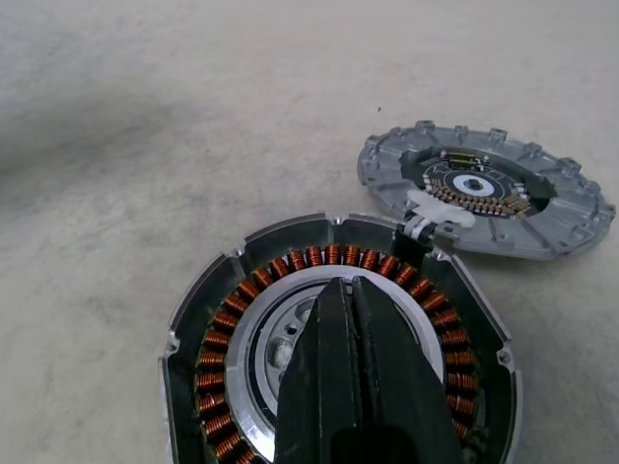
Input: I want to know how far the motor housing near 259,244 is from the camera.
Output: The depth is 12.6 centimeters.
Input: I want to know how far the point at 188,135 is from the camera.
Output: The depth is 19.4 centimeters.
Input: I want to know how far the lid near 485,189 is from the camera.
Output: The depth is 15.6 centimeters.
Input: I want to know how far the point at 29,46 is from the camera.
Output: The depth is 26.9 centimeters.
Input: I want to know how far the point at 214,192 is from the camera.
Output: The depth is 16.6 centimeters.
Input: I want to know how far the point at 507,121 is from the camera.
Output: The depth is 20.6 centimeters.
